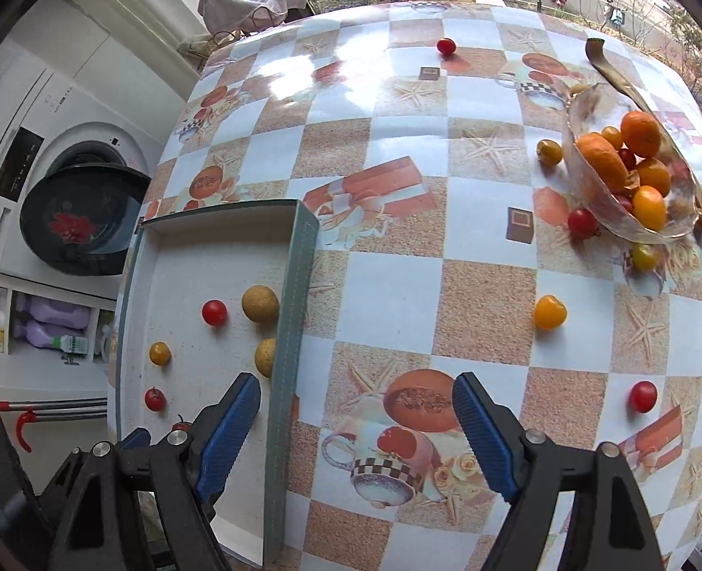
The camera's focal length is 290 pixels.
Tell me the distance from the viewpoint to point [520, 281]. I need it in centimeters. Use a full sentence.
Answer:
The z-distance from the camera to point [520, 281] is 17 centimeters.
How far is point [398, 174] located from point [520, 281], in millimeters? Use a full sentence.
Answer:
Point [398, 174] and point [520, 281] are 116 millimeters apart.
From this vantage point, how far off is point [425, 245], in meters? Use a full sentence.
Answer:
Seen from the camera, point [425, 245] lies at a depth of 0.19 meters.
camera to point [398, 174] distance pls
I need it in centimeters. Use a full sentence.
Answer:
The depth of point [398, 174] is 21 centimeters.
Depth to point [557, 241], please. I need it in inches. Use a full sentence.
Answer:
The estimated depth of point [557, 241] from the camera is 6 inches.
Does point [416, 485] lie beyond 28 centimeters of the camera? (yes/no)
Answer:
No
